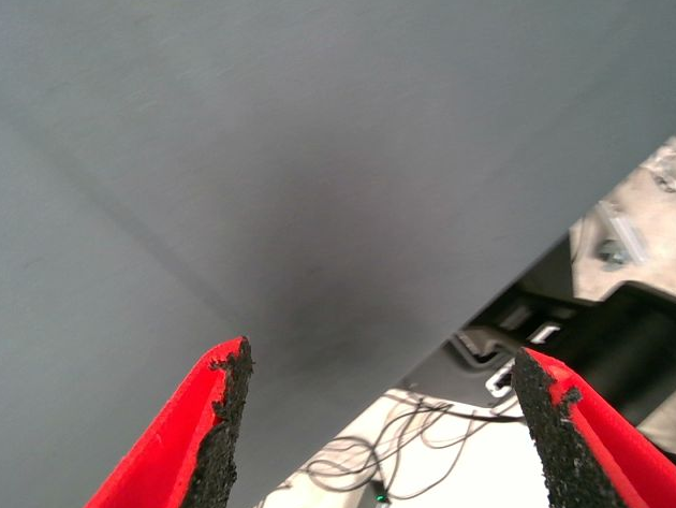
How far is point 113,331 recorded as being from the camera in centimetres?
20.6

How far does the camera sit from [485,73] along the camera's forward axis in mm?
216

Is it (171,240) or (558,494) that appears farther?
(171,240)

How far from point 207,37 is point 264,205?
79 millimetres

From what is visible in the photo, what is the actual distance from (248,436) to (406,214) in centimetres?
15.1

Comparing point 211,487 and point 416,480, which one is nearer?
point 211,487

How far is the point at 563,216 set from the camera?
24.3cm

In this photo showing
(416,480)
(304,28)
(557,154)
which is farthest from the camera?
(416,480)

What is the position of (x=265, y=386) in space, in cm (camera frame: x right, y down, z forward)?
(-4.0, 7.2, 22.9)

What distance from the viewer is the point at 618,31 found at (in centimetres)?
22.6

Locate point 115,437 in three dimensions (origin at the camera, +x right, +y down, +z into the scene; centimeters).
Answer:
(-11.7, 9.6, 21.7)

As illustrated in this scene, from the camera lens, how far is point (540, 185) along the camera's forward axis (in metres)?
0.236

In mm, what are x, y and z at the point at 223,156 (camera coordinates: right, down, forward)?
(-54, -46, 198)

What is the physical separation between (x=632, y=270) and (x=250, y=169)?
138.8cm

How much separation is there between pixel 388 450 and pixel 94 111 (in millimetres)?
1261

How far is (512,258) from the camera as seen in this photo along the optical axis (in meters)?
0.242

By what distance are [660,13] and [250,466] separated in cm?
34.3

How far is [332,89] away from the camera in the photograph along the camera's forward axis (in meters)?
0.202

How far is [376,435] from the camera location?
3.986 ft

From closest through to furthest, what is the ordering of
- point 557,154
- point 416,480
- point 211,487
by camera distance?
point 211,487, point 557,154, point 416,480

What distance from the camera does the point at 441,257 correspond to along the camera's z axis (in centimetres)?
23.3

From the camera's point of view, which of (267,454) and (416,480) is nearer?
(267,454)

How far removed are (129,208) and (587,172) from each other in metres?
0.248
